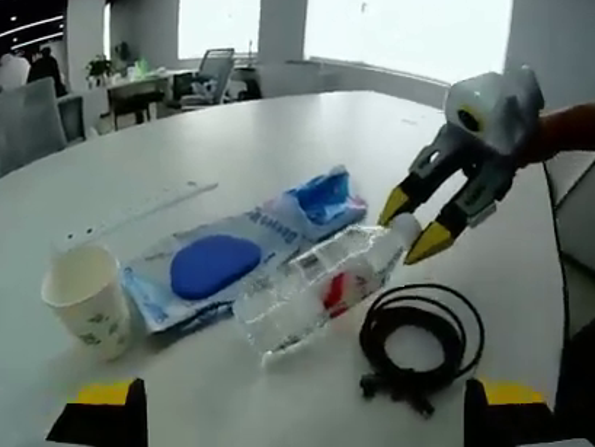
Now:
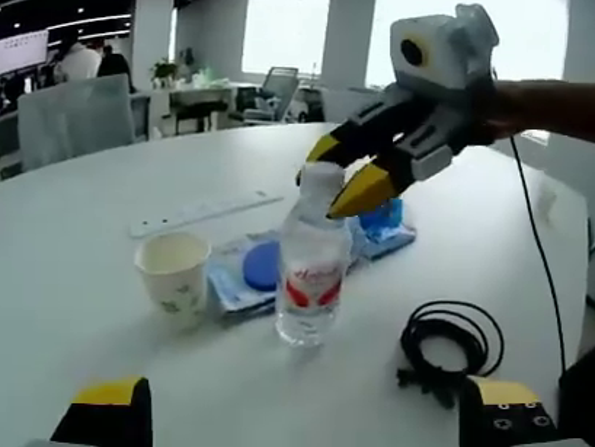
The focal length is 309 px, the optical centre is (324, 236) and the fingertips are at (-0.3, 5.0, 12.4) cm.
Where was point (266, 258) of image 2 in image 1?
[197, 260]
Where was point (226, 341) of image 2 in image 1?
[156, 366]
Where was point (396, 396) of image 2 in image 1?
[360, 407]
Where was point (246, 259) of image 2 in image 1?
[174, 264]
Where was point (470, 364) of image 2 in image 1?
[447, 359]
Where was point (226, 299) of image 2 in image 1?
[151, 317]
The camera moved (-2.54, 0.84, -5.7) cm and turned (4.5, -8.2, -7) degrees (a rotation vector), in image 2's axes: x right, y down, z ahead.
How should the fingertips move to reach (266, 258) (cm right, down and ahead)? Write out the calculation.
In image 1: (197, 260)
Lens distortion: too large to triangulate
Depth: about 38.3 cm
Right of the camera = (x - centre x) * depth / focal length = (266 - 324) * 38.3 / 309 = -7.2 cm
Down from the camera = (y - centre y) * depth / focal length = (258 - 236) * 38.3 / 309 = 2.7 cm
From the fingertips = (right, down, depth) - fingertips = (-7.2, 2.7, 38.3) - (-0.3, 5.0, 12.4) = (-6.9, -2.3, 25.9) cm
Would closing now pinch that exact spot? no
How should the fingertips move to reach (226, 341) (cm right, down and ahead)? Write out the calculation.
In image 1: (156, 366)
Lens distortion: too large to triangulate
Depth: about 29.2 cm
Right of the camera: about -10.0 cm
Down from the camera: about 10.7 cm
From the fingertips = (right, down, depth) - fingertips = (-10.0, 10.7, 29.2) - (-0.3, 5.0, 12.4) = (-9.7, 5.7, 16.8) cm
Would closing now pinch that exact spot? no
